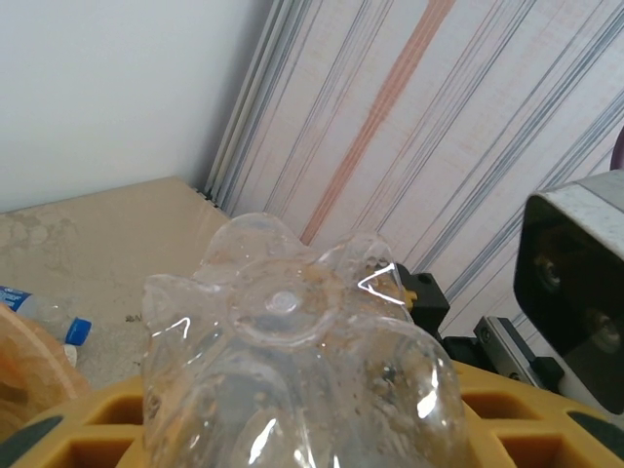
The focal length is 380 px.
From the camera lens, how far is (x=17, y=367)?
0.562 feet

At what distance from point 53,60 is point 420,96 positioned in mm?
553

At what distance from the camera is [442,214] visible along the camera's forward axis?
2.229 feet

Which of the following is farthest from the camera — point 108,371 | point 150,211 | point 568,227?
point 150,211

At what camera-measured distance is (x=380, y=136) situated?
2.279ft

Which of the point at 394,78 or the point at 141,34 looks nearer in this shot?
the point at 141,34

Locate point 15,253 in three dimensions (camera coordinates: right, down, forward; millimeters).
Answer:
(-413, 32, 530)

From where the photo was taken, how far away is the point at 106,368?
464 millimetres

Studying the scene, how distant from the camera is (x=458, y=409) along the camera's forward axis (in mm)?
63

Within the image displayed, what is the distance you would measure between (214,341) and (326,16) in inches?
28.96

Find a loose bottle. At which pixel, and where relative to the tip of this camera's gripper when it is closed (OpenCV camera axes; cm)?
(45,317), offset (-33.6, 7.5, 38.5)

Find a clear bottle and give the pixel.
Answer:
[292,332]

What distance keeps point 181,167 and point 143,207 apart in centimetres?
17.3

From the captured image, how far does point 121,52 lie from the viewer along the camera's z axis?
0.579 meters

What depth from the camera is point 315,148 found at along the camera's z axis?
0.762 meters

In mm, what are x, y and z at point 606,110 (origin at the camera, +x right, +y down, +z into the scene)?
(422, -171, 531)

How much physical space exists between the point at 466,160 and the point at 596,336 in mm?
595

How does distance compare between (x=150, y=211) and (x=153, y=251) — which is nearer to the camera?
(x=153, y=251)

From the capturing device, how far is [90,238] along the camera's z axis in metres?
0.611
